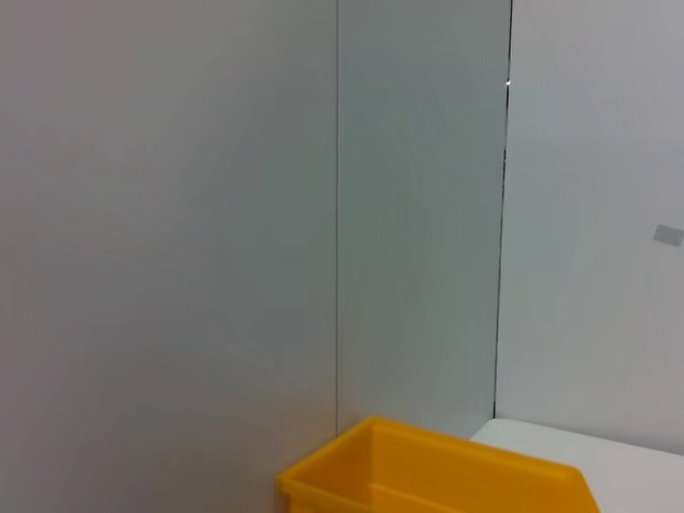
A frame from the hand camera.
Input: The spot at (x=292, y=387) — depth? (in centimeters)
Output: Its depth is about 49.0 cm.
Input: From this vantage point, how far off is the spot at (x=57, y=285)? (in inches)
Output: Looks like 12.4 in.
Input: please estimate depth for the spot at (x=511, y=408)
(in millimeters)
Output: The spot at (x=511, y=408) sits about 901 mm away.
